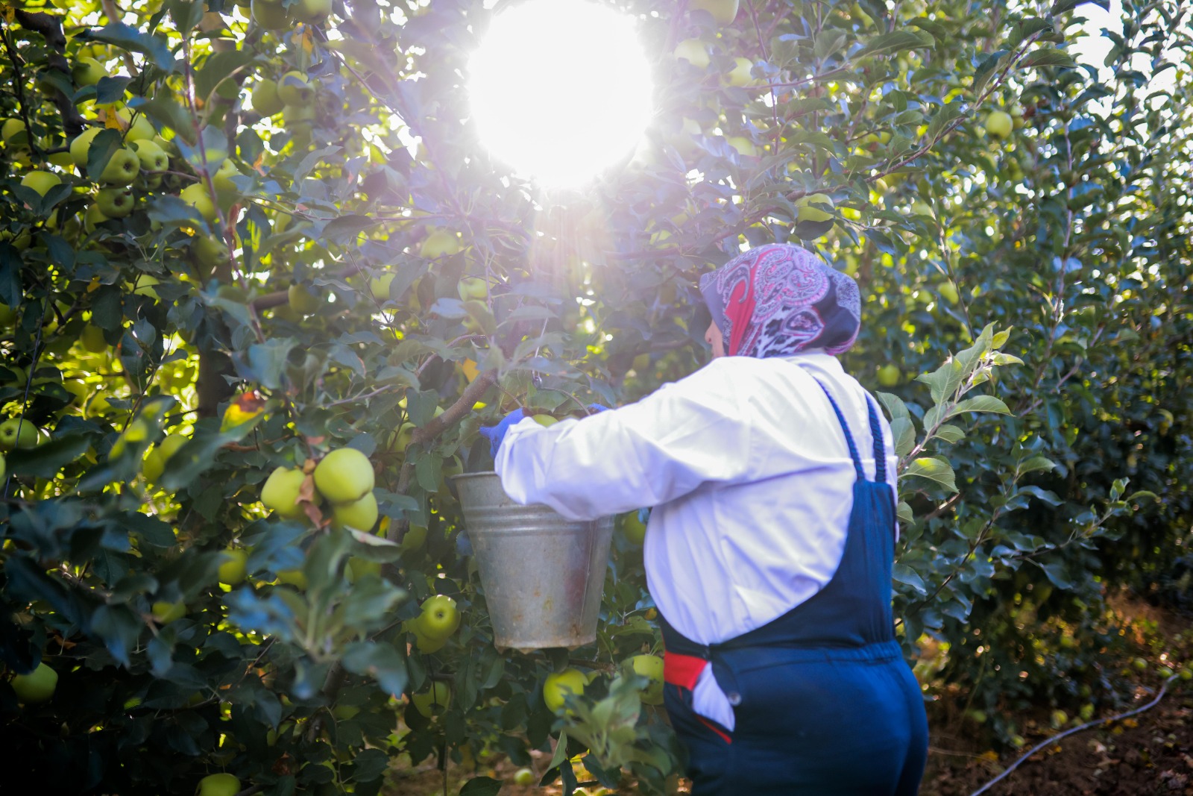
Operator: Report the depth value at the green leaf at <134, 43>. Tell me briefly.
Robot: The camera is separated from the green leaf at <134, 43> by 4.8 feet.
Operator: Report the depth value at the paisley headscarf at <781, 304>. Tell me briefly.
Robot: The camera is separated from the paisley headscarf at <781, 304> by 5.7 feet.
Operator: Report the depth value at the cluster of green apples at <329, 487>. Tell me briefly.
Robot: The camera is separated from the cluster of green apples at <329, 487> by 4.7 feet.
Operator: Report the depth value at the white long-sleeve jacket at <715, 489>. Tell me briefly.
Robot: The camera is separated from the white long-sleeve jacket at <715, 489> by 5.2 feet.
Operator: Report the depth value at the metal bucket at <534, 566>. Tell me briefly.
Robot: The camera is separated from the metal bucket at <534, 566> by 5.6 feet.
